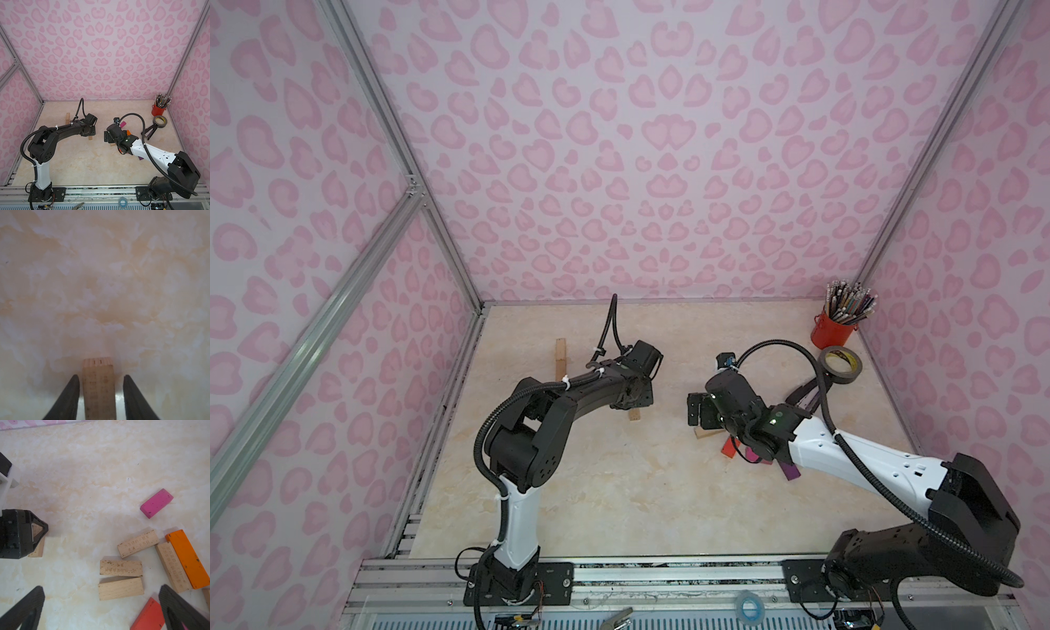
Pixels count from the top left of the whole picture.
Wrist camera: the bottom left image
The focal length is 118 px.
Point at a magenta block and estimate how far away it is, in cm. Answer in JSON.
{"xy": [156, 503], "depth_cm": 23.8}
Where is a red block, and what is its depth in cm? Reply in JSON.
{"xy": [149, 616], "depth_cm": 18.3}
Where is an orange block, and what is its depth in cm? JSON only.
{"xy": [188, 559], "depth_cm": 19.8}
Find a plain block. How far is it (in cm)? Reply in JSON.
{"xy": [121, 588], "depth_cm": 20.1}
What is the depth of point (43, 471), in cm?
33.9
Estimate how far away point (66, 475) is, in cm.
32.1
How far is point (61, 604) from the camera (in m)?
0.221
